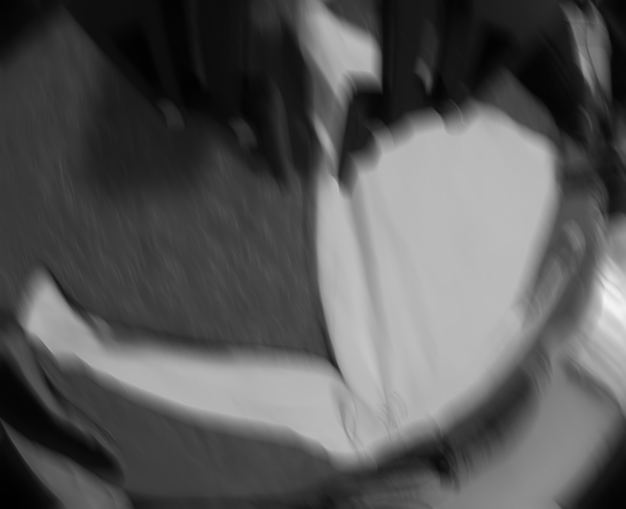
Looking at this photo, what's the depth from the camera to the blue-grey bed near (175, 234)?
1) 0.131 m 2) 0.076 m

1

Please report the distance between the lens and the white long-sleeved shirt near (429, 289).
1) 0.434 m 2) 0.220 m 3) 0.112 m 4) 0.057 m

2

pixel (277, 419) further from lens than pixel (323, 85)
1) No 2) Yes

2

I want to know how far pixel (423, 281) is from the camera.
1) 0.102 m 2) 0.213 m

2

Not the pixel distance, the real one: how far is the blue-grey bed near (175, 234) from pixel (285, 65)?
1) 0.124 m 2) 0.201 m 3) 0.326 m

1

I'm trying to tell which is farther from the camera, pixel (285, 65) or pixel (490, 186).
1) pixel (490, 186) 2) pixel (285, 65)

1

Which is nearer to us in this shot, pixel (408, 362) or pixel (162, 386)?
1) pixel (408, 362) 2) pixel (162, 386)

2

